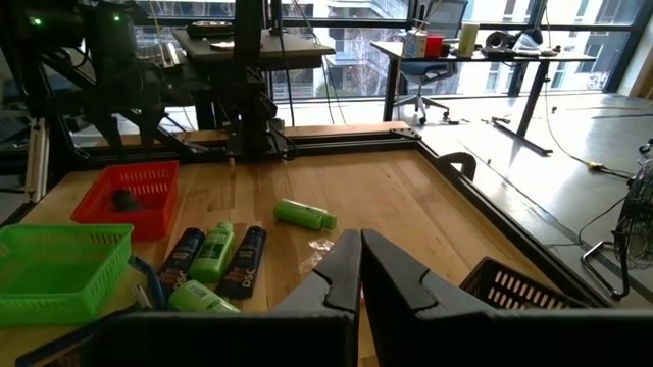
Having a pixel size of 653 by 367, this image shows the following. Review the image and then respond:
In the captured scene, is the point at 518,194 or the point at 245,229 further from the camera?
the point at 518,194

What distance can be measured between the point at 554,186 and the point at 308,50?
2.161 meters

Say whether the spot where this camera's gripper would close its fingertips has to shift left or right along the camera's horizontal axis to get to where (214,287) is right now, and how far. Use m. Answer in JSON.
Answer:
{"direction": "left", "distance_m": 0.154}

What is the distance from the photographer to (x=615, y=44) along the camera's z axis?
3870 mm

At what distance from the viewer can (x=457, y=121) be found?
11.417ft

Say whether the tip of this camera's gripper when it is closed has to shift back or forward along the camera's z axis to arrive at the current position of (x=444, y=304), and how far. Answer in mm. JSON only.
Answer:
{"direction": "back", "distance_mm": 49}

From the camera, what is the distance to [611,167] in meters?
2.606

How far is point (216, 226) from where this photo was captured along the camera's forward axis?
1.534ft

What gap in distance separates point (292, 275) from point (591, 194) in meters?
2.628

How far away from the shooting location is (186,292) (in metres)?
0.359

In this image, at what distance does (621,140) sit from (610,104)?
4.615ft

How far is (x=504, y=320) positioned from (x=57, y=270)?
1.742ft

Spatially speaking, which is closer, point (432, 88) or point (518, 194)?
point (518, 194)

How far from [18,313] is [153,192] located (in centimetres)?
26.1

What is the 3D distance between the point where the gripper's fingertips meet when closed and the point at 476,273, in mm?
307

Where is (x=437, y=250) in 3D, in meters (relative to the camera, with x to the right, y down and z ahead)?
(0.148, 0.097, 0.474)

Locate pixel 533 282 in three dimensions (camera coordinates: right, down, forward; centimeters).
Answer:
(21.4, 10.8, 35.3)

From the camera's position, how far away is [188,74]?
1.023 m

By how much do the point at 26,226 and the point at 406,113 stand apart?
349.9 cm

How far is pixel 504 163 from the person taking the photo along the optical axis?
2678mm

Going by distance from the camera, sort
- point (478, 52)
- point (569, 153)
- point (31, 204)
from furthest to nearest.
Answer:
point (569, 153)
point (478, 52)
point (31, 204)

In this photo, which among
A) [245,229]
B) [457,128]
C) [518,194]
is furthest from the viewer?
[457,128]

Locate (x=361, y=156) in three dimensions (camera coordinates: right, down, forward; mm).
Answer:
(62, -59, 739)

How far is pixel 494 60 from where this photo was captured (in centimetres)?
238.5

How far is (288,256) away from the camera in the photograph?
45.2cm

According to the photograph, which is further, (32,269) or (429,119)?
(429,119)

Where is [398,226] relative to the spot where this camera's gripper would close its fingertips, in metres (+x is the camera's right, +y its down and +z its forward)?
(0.091, 0.050, 0.410)
